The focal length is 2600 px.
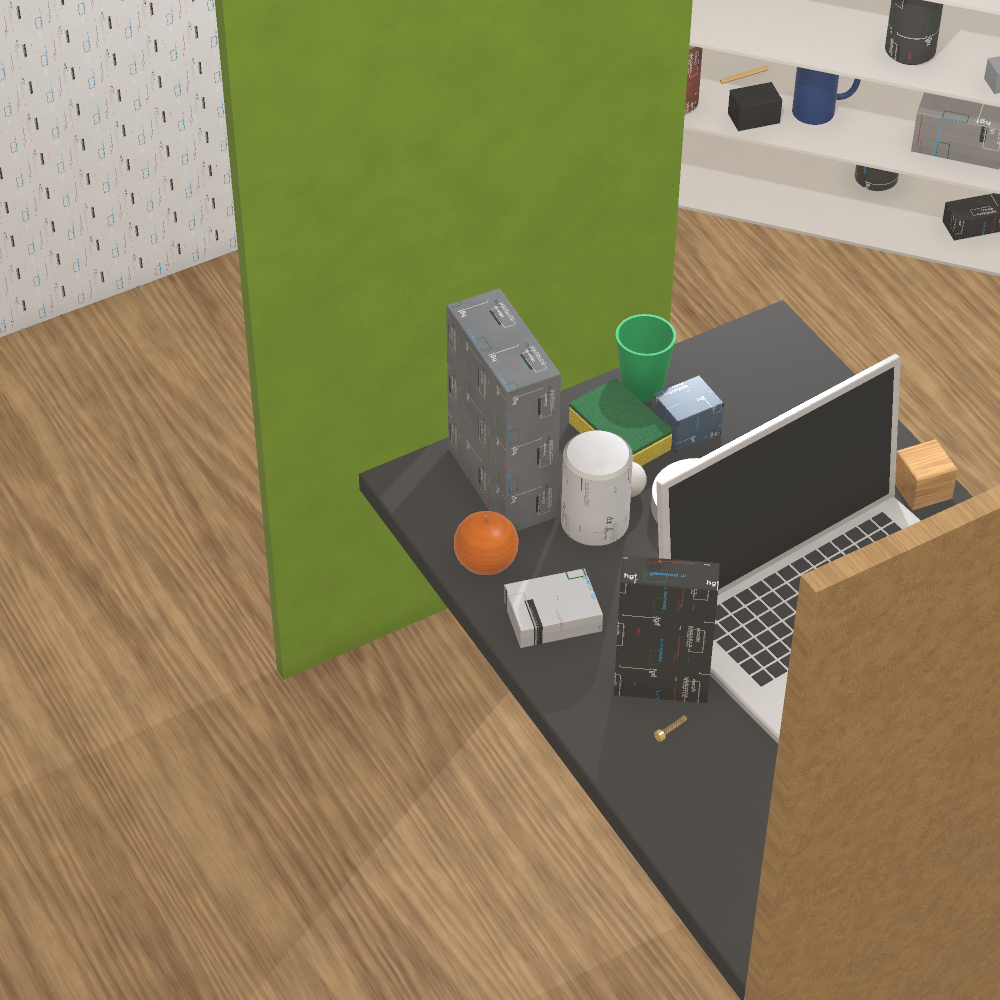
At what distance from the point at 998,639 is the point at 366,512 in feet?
4.271

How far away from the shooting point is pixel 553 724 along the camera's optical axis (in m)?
2.641

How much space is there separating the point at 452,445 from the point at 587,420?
0.501ft

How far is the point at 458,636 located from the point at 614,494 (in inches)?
32.02

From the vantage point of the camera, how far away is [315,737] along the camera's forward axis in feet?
11.160

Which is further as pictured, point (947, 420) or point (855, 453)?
point (947, 420)

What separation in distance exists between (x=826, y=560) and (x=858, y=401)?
7.16 inches

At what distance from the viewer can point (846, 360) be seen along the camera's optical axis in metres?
3.891

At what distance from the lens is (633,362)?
114.44 inches

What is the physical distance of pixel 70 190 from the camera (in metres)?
3.796

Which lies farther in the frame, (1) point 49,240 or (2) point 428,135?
(1) point 49,240

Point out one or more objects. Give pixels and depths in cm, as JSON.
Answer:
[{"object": "bolt", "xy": [671, 727], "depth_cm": 262.9}, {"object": "cube", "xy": [925, 474], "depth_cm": 281.4}]

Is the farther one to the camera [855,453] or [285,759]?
[285,759]

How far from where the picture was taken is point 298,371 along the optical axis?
3087 mm

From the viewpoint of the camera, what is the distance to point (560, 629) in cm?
270.4

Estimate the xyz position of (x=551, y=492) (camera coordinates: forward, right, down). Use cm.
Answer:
(280.2, 5.6, -0.8)

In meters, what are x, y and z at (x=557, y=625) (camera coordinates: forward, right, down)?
(2.698, 0.060, 0.130)

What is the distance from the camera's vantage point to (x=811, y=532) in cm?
278.5
